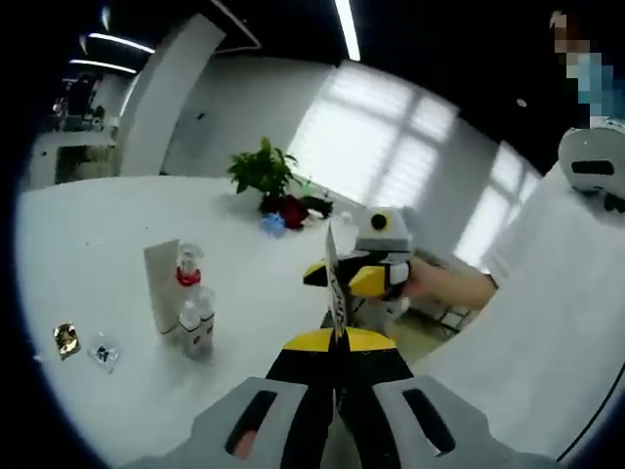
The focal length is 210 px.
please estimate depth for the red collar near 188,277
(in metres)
About 0.241 metres.

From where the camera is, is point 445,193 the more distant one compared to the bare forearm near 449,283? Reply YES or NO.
YES.

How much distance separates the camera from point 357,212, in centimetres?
About 227.5 centimetres.

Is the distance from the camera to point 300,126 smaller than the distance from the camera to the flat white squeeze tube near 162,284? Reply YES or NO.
NO.

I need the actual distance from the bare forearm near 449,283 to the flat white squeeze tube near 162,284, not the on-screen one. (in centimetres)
About 45.5 centimetres.

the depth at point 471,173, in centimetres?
About 199.6 centimetres.

